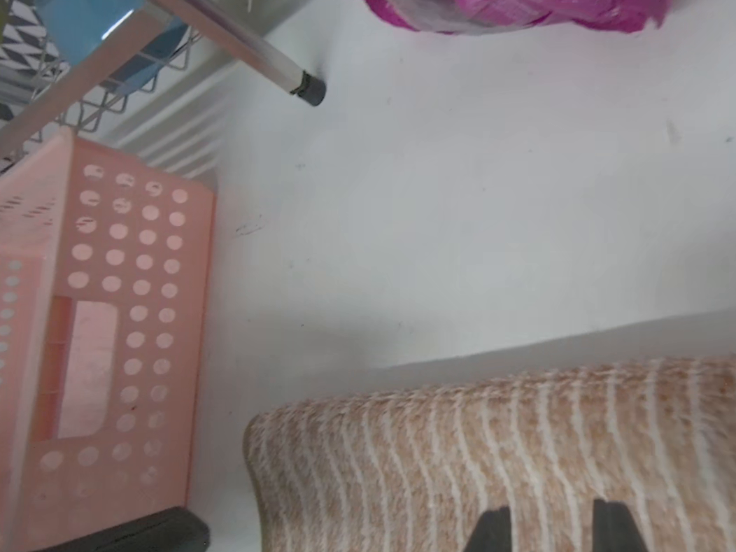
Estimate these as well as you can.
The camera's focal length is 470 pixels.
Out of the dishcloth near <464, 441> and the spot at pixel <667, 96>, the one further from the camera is the dishcloth near <464, 441>.
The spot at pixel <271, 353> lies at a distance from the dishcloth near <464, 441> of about 5.6 inches.
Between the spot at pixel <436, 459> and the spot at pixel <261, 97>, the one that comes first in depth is the spot at pixel <436, 459>.
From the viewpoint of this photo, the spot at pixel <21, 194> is 15.8 inches away.
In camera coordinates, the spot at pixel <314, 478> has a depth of 9.7 inches.
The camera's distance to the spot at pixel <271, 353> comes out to 11.5 inches.
